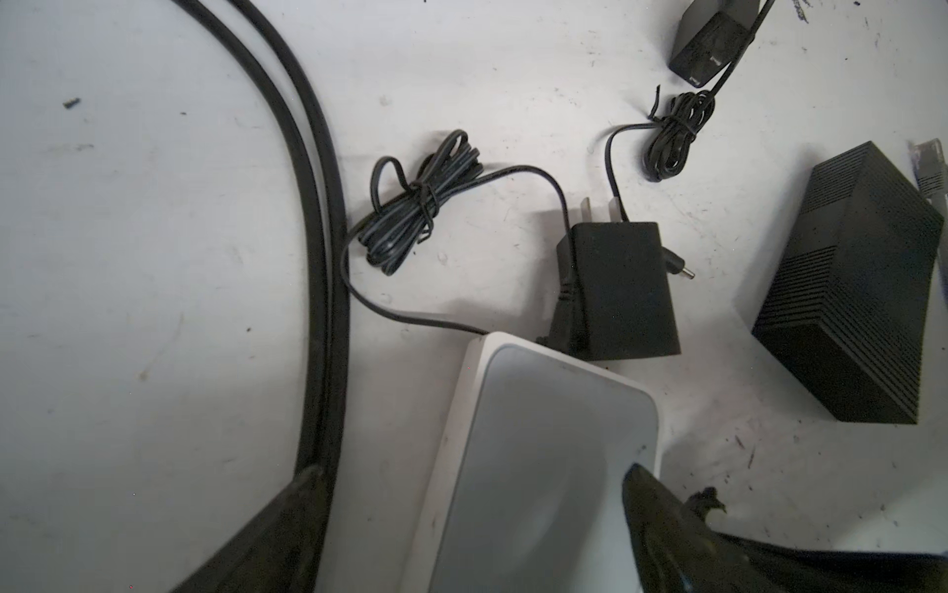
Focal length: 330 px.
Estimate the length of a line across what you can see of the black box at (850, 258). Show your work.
True span: about 15.0 cm
Edges: (830, 413), (865, 143)
Span in the image = sqrt((865 - 830)^2 + (413 - 143)^2) = 272 px
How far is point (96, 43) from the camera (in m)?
0.118
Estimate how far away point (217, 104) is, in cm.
12.5
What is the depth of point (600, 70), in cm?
18.7
